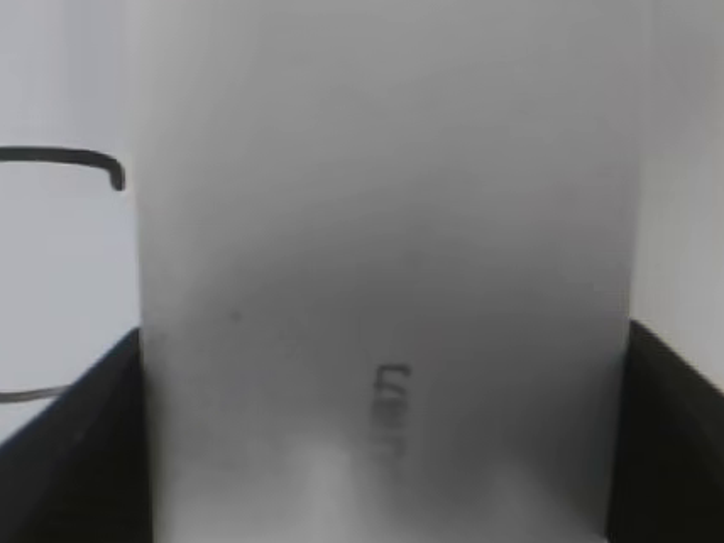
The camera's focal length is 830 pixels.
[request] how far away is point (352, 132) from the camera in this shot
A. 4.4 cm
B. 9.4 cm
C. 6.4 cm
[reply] B. 9.4 cm
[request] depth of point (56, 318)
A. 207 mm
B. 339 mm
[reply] A. 207 mm
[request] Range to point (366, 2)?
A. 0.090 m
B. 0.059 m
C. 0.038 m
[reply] A. 0.090 m
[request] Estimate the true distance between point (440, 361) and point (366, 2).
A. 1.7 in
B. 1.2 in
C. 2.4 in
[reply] A. 1.7 in
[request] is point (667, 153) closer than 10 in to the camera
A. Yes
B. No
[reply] A. Yes
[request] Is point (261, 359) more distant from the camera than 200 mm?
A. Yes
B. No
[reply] B. No
